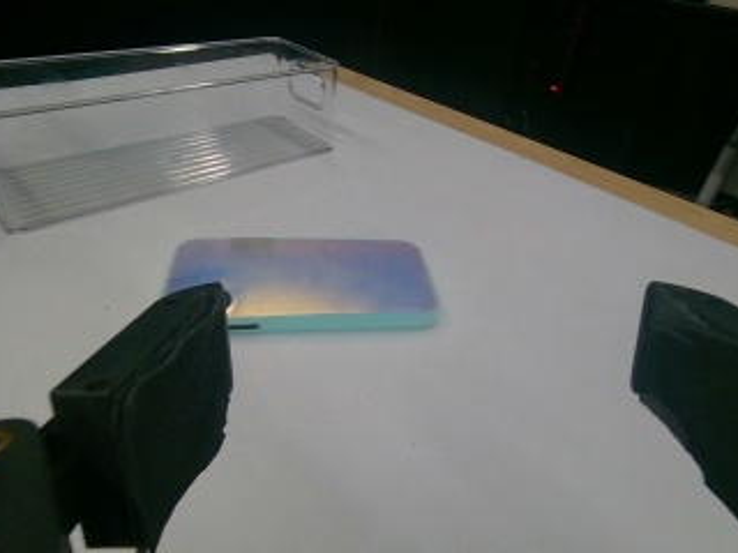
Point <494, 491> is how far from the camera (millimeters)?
Close to 199 millimeters.

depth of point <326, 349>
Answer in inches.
Maybe 10.1 inches.

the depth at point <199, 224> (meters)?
Around 0.338 meters.

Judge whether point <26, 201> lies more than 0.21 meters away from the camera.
yes

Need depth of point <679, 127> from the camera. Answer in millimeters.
The camera is 1504 millimeters from point <679, 127>.

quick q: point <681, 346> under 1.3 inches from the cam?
no

